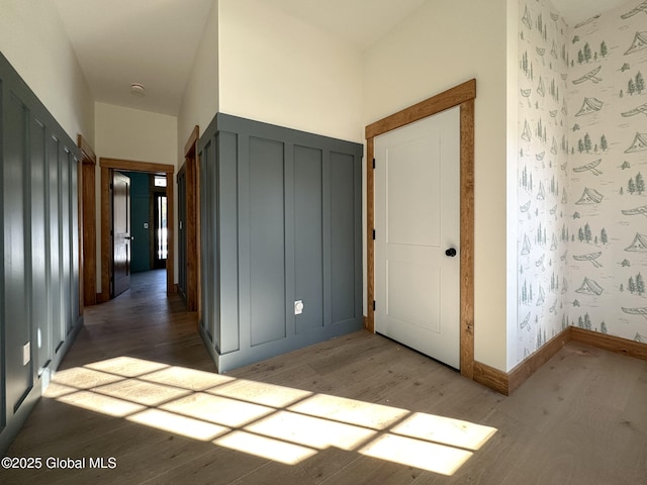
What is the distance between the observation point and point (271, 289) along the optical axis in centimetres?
234

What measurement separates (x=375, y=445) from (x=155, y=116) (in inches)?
203

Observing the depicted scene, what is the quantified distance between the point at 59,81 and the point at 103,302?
116 inches

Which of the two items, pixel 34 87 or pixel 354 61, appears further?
pixel 354 61

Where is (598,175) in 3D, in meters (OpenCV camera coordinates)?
(2.44, -0.60, 2.48)

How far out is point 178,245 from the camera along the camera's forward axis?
4.48m

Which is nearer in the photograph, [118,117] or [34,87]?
[34,87]

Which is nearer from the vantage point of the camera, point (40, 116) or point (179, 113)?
point (40, 116)

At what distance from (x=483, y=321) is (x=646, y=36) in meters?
2.61

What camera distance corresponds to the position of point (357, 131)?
2.84 meters

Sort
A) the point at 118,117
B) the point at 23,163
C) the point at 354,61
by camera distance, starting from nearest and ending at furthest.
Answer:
the point at 23,163 < the point at 354,61 < the point at 118,117

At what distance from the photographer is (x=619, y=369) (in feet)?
6.91

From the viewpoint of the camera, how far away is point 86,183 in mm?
3828

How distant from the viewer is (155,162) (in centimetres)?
440

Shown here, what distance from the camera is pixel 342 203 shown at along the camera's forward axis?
9.05 feet

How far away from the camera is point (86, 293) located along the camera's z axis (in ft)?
12.7

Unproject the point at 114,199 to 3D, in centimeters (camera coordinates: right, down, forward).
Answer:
(-326, -67, 438)

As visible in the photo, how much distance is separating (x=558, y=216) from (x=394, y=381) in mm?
2047

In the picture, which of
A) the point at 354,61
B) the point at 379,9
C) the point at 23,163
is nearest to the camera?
the point at 23,163

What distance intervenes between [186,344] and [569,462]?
2.77 m

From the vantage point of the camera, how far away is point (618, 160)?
2.37 meters

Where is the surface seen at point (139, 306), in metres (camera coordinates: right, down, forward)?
(-2.56, 0.89, 3.88)

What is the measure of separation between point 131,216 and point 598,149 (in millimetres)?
8557
